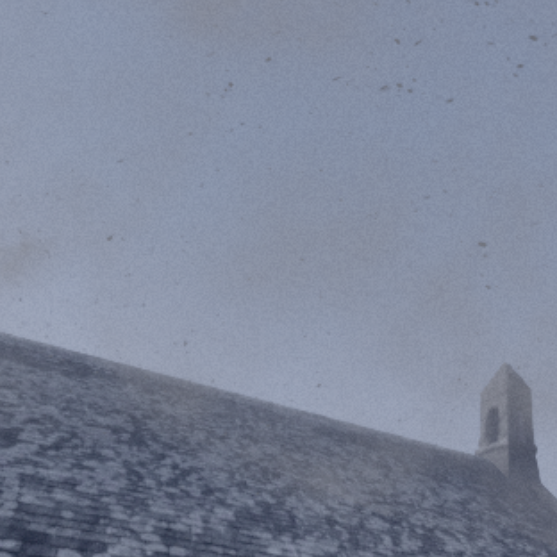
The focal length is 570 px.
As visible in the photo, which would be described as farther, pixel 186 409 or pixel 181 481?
pixel 186 409

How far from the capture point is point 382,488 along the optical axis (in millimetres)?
14602

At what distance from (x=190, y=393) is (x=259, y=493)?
5133 millimetres

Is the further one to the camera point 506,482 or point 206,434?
point 506,482

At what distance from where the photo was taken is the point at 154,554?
377 inches

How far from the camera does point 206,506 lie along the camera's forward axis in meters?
11.4

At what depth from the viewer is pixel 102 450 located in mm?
12261

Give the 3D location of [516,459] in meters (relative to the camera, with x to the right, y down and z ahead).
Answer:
(8.47, 6.51, 18.79)

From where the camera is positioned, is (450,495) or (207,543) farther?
(450,495)

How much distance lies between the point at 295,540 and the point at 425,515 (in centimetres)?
453

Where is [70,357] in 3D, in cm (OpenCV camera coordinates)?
(-574, 241, 1647)

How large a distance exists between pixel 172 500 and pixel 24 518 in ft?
9.02

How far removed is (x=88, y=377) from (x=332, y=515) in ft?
25.2

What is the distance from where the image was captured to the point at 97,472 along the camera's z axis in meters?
11.4

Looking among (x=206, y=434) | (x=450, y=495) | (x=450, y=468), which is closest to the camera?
(x=206, y=434)

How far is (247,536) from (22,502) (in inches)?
161

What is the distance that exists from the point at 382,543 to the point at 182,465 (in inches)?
191

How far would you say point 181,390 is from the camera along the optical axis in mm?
16914

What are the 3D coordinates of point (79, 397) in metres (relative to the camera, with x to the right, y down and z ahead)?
(-4.90, 3.11, 14.50)

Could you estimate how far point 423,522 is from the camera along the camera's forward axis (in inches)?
533

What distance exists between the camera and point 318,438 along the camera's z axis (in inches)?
654

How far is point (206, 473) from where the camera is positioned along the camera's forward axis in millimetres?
12552

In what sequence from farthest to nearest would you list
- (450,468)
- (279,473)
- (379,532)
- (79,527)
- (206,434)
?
1. (450,468)
2. (206,434)
3. (279,473)
4. (379,532)
5. (79,527)
